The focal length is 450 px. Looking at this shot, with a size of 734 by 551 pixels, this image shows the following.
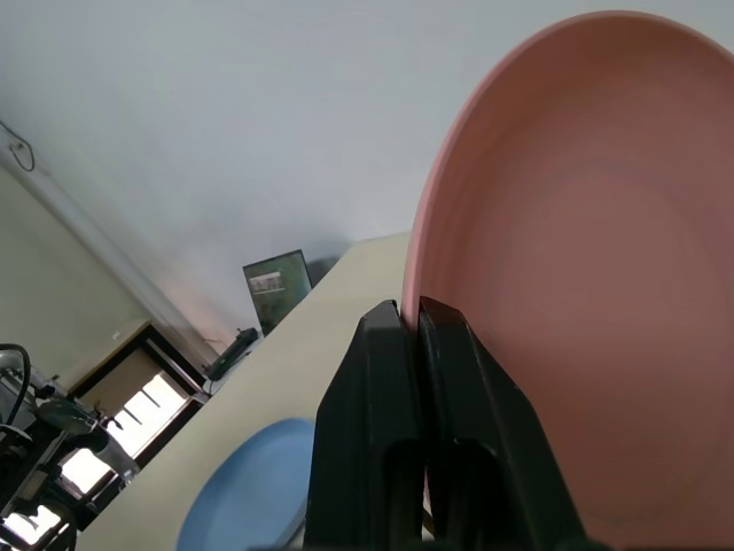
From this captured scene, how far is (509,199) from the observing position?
0.13 m

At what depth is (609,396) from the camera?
0.429ft

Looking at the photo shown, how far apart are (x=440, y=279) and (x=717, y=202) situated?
11.1 cm

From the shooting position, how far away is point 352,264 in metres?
0.86

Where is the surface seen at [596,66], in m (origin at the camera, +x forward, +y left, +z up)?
(0.128, -0.068, 0.060)

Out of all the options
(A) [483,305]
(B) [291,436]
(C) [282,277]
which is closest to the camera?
(A) [483,305]

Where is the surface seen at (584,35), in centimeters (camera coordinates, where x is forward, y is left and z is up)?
(11.6, -5.8, 6.2)

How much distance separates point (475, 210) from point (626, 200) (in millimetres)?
60

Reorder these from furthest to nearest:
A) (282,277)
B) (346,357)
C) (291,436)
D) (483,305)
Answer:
1. (282,277)
2. (291,436)
3. (483,305)
4. (346,357)

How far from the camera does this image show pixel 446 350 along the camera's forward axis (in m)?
0.07

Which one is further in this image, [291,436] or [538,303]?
[291,436]

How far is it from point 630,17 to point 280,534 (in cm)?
44.4

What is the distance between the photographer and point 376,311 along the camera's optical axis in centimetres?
8.7

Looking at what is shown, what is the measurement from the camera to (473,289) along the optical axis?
0.12 m

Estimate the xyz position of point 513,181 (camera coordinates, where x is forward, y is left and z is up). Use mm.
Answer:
(128, -43, 27)

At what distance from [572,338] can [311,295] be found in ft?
2.44

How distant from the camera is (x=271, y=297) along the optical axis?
1.13m

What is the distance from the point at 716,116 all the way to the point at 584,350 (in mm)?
91

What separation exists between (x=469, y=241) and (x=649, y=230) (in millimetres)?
71

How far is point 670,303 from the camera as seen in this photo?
147 mm

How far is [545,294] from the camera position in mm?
129

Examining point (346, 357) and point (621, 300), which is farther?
point (621, 300)
